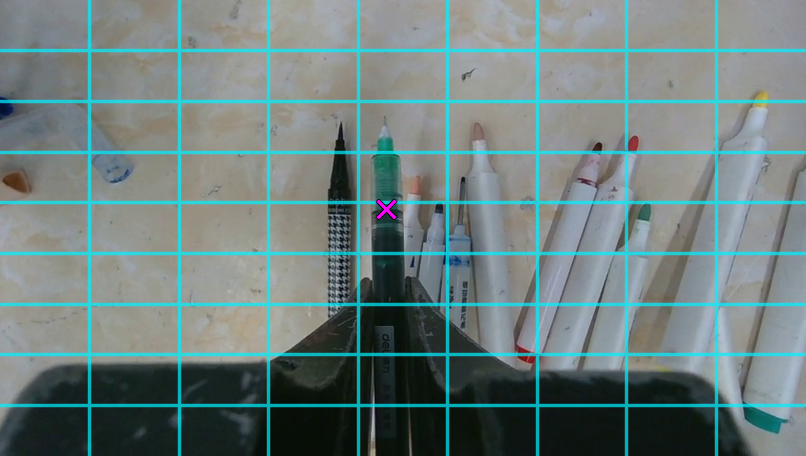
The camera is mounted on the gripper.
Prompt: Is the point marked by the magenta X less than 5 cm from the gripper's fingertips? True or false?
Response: True

